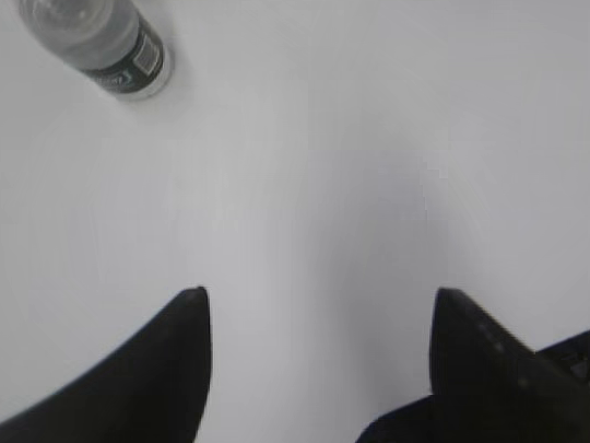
* **sideways and up-down end effector shift to the bottle at column 73, row 8 (cm; positive means right and up):** [-13.3, +5.5]
* **the bottle at column 73, row 8 range from camera (cm):** 30.0
